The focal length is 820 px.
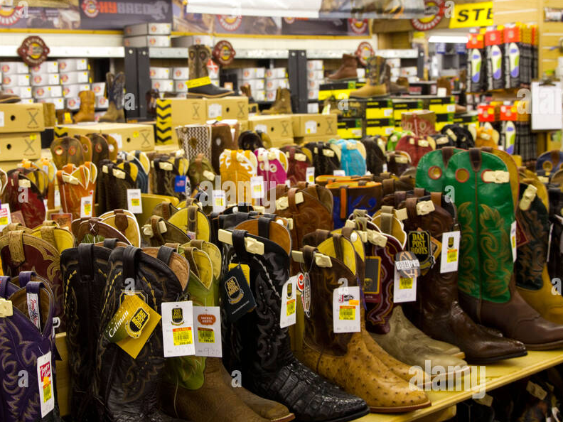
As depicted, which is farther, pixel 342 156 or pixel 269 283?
pixel 342 156

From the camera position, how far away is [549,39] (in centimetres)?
765

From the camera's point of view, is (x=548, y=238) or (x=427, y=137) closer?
(x=548, y=238)

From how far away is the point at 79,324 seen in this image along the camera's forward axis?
2150mm

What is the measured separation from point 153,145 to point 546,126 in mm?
3506

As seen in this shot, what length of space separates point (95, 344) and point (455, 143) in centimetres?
415

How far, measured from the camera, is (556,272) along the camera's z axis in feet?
11.1

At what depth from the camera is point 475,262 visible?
3.04 m

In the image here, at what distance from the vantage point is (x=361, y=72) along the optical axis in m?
9.29

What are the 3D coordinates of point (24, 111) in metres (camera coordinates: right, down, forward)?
(-2.00, -0.78, 6.31)

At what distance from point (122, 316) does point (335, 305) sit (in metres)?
0.69

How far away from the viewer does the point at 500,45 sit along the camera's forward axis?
7441mm

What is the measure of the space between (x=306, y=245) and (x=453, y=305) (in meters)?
0.70

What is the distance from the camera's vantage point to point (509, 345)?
2.87m

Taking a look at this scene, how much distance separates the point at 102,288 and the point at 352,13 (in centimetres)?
516

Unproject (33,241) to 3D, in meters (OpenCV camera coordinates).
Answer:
(-0.71, 0.09, 2.33)

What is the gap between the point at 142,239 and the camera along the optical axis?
9.11ft

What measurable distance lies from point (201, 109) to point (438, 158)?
3.91 metres

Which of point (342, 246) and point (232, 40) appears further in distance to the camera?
point (232, 40)

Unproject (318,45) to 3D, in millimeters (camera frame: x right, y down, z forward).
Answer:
(720, -3227, 16078)

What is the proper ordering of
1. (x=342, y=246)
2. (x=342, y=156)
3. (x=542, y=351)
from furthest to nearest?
(x=342, y=156) → (x=542, y=351) → (x=342, y=246)

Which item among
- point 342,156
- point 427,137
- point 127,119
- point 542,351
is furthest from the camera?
point 127,119

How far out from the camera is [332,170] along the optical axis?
5203 millimetres
